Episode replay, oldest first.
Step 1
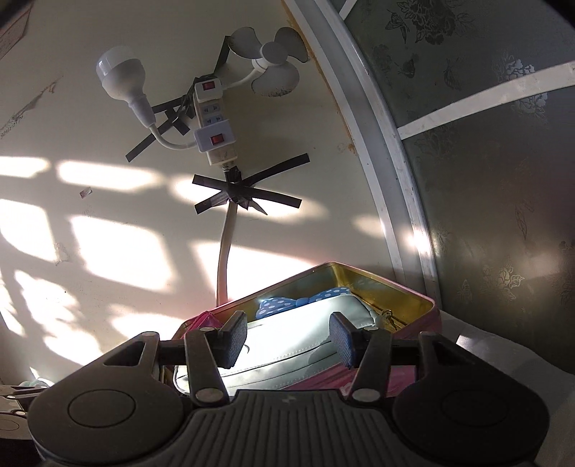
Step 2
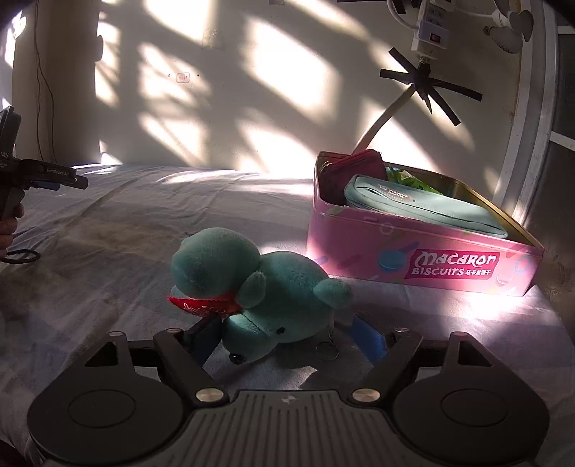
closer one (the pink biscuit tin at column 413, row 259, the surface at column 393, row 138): The pink biscuit tin at column 413, row 259.
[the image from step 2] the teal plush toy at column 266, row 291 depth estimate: 13.0 cm.
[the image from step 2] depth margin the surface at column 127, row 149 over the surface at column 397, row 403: 51.3 cm.
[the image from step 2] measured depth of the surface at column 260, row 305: 13.0 cm.
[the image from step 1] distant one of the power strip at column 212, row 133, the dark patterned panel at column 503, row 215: The power strip.
